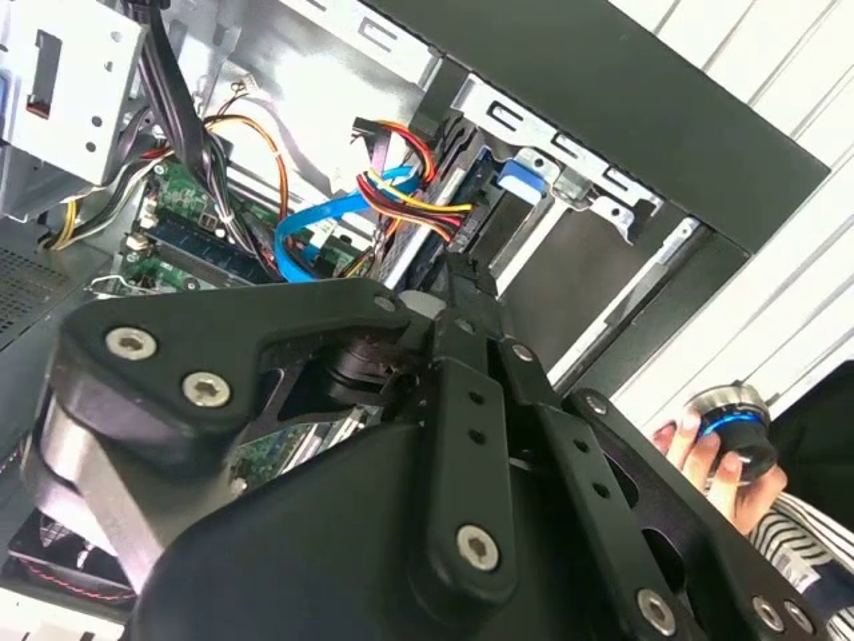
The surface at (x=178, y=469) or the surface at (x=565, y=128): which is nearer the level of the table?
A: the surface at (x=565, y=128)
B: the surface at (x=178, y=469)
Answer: A
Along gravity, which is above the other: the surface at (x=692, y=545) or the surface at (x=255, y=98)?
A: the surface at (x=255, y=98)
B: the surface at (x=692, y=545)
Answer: B
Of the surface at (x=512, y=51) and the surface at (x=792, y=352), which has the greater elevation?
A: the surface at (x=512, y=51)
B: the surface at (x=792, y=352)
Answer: A
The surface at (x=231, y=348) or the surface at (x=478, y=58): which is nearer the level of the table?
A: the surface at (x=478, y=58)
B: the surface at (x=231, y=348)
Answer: A
